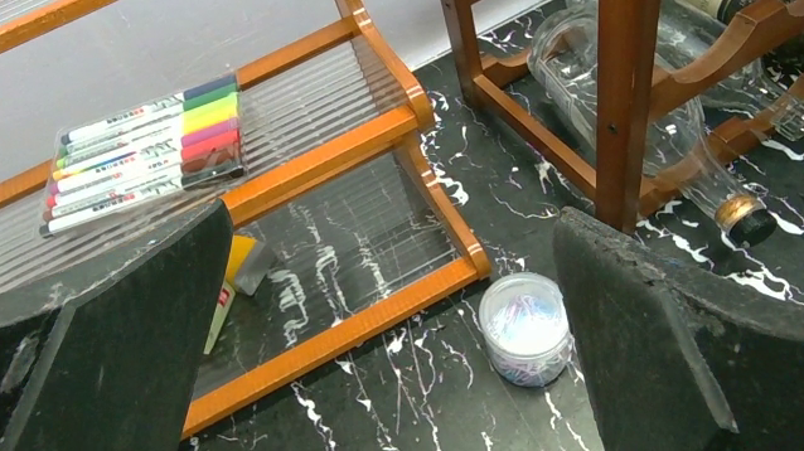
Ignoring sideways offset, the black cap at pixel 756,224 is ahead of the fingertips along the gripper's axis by 107 mm.
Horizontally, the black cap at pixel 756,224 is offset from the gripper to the right.
